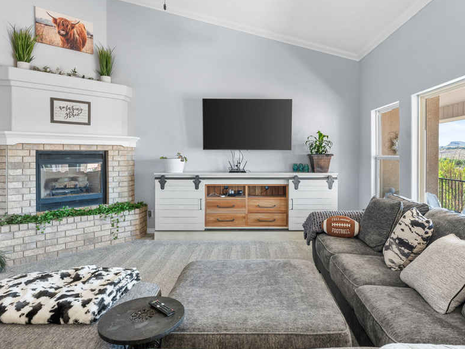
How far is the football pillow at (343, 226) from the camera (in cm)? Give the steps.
Edge pixels: (322, 223), (359, 228)
Physical size ≈ 35.2 cm
Size in pixels = sqrt((359 - 322)^2 + (228 - 223)^2) = 37 px
Focal length ≈ 300 px
Distance = focal length * physical size / size in pixels = 300 * 35.2 / 37 = 285.4 cm
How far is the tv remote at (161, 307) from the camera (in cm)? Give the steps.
Edge pixels: (151, 301), (173, 314)
Physical size ≈ 12.2 cm
Size in pixels = sqrt((173 - 151)^2 + (314 - 301)^2) = 26 px
Distance = focal length * physical size / size in pixels = 300 * 12.2 / 26 = 140.8 cm
